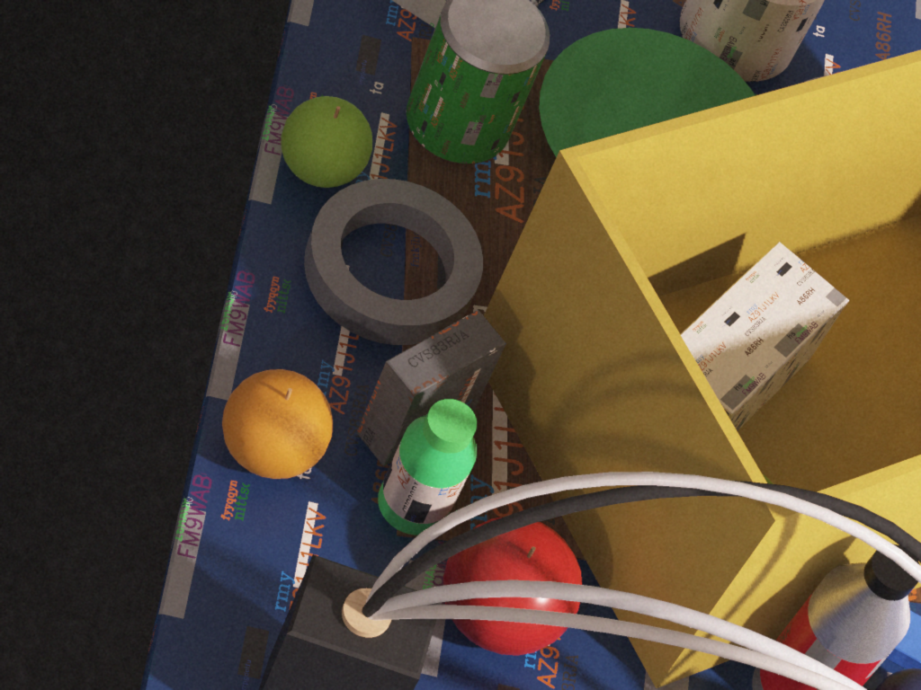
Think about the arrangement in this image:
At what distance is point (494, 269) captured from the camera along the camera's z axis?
1794 millimetres

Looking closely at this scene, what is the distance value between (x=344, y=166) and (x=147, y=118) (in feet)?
3.768

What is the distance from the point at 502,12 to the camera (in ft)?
5.805

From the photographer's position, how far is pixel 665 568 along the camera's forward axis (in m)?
1.603

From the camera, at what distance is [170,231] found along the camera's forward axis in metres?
2.805

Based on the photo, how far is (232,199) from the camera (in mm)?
2845

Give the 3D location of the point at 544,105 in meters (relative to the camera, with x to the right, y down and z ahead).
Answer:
(0.058, -0.165, 1.851)

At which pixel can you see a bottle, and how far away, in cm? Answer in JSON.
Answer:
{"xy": [429, 467], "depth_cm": 161.0}

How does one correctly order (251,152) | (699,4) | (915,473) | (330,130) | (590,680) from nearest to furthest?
(915,473) → (590,680) → (330,130) → (699,4) → (251,152)

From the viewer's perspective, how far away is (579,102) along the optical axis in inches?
73.98

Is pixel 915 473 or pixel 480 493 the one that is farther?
pixel 480 493

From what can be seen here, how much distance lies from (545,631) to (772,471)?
0.238 metres

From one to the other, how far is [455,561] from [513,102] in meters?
0.341

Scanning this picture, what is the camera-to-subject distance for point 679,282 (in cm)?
180.8

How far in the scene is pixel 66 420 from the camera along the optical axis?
2656mm

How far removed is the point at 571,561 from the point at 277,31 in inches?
58.02

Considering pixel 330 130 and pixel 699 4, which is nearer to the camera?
pixel 330 130

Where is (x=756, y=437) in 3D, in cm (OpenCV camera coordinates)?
(19.5, 6.1, 177.0)
